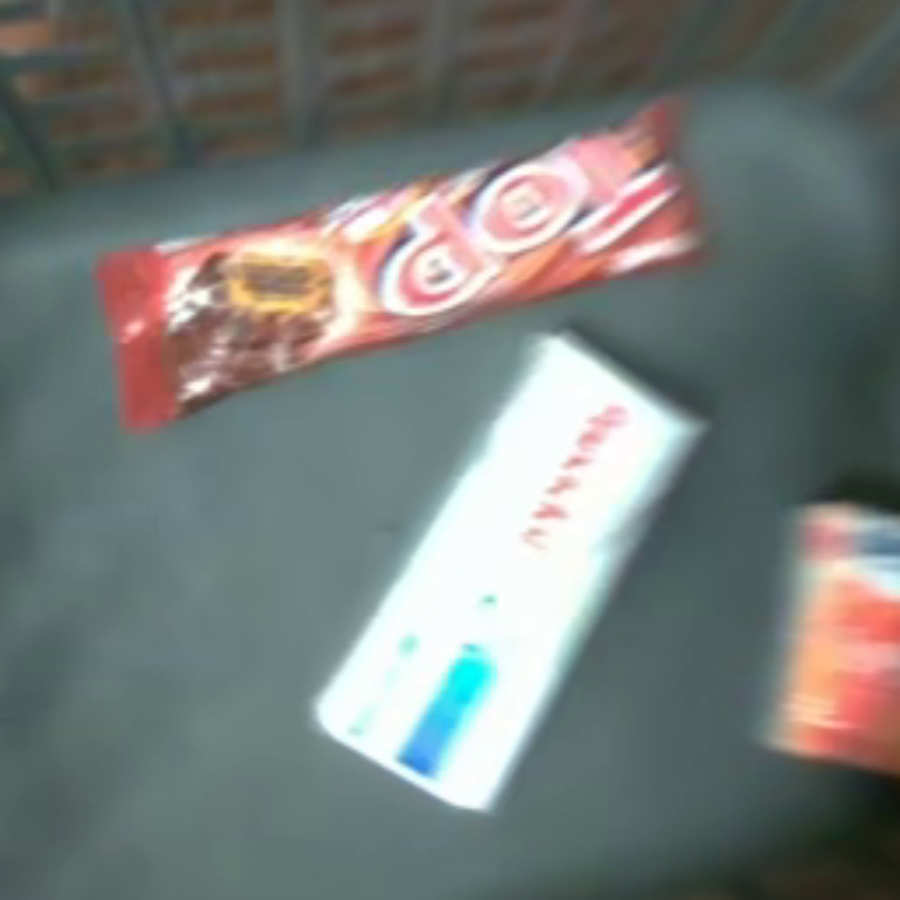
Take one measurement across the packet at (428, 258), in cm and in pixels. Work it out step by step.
True size ≈ 17.4 cm
Edges: (117, 344), (684, 188)
Apparent size = √((684 − 117)² + (344 − 188)²) = 588 px
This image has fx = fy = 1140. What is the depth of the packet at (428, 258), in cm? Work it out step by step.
Distance from the camera = focal length × true size ÷ apparent size = 1140 × 17.4 ÷ 588 = 33.7 cm
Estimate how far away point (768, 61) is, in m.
0.350
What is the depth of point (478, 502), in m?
0.317
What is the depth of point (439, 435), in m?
0.336
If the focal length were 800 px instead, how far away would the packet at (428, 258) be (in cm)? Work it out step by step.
Distance from the camera = focal length × true size ÷ apparent size = 800 × 17.4 ÷ 588 = 23.7 cm
